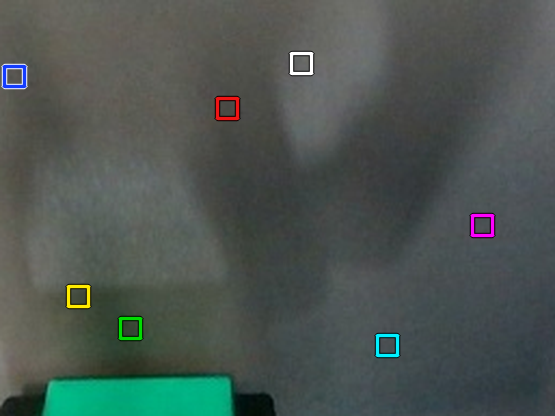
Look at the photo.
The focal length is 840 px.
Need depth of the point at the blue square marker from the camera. 12.5cm
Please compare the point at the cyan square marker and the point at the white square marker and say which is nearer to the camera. The point at the white square marker
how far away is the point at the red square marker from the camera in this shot 13.3cm
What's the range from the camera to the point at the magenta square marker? 15.3cm
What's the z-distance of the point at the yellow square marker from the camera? 14.8cm
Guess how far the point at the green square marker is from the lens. 15.3cm
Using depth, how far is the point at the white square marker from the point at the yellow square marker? 5.7cm
